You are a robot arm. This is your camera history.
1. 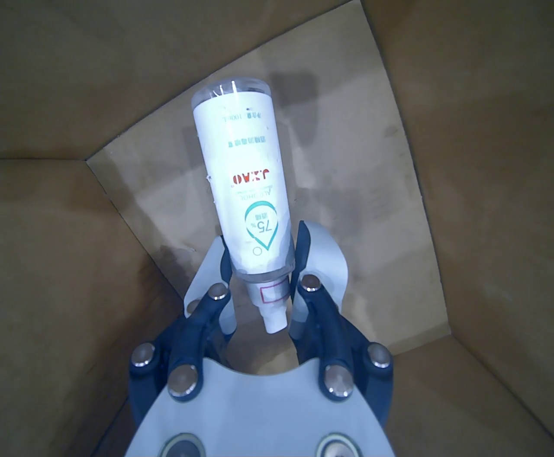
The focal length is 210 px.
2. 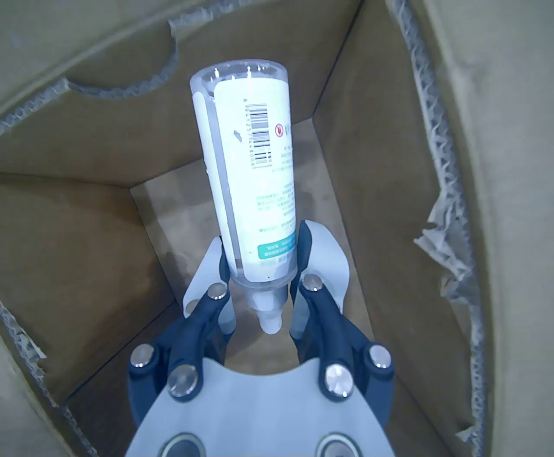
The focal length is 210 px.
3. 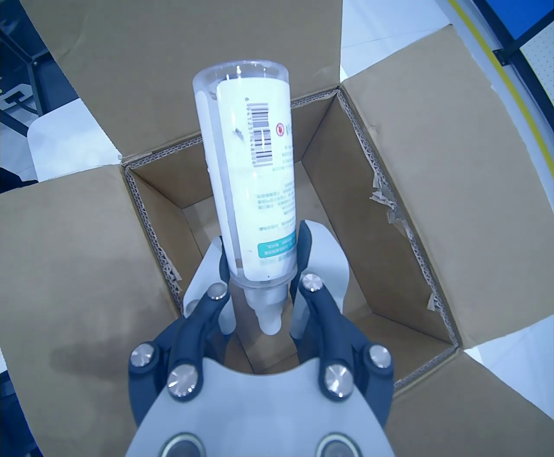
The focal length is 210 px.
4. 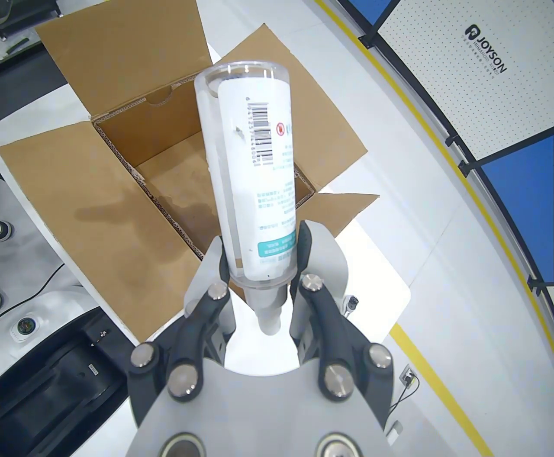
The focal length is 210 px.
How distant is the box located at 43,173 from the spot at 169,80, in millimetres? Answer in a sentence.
The 3D distance between the spot at 169,80 and the box located at 43,173 comes to 230 mm.

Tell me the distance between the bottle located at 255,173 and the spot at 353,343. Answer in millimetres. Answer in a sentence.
The distance from the bottle located at 255,173 to the spot at 353,343 is 72 mm.

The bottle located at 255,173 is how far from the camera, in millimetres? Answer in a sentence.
Measured from the camera, the bottle located at 255,173 is 83 mm away.

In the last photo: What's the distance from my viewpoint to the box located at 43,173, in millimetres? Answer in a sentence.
The box located at 43,173 lies at roughly 239 mm from the camera.

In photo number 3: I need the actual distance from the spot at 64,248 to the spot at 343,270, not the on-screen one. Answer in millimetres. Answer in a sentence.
Measured point to point, the spot at 64,248 and the spot at 343,270 are 197 mm apart.

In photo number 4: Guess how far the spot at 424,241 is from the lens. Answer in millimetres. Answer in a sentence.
The spot at 424,241 lies at roughly 1518 mm from the camera.

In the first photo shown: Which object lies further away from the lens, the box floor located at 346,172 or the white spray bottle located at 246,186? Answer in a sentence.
Of the box floor located at 346,172 and the white spray bottle located at 246,186, the camera is farther from the box floor.

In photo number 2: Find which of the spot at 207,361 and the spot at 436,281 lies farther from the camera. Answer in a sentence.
Looking at the spot at 207,361 and the spot at 436,281, the one further back is the spot at 436,281.

